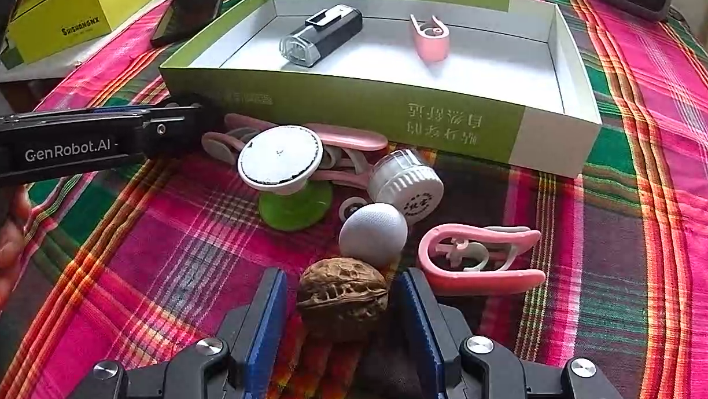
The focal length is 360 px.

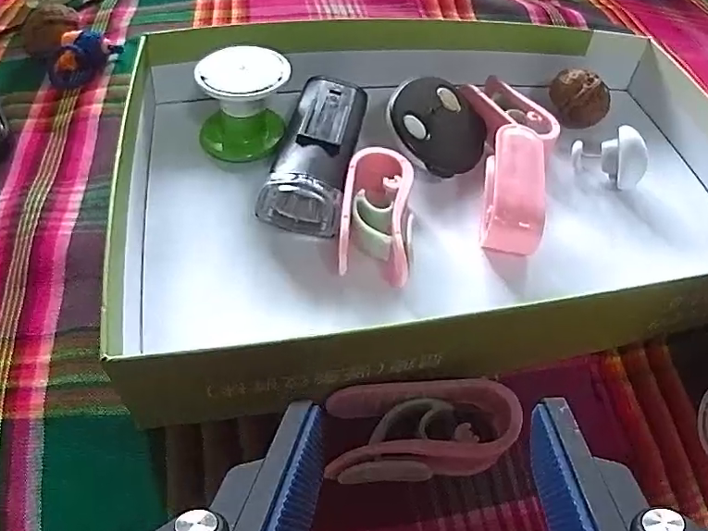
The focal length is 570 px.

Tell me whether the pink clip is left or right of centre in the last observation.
Right.
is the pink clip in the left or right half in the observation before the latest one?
Right.
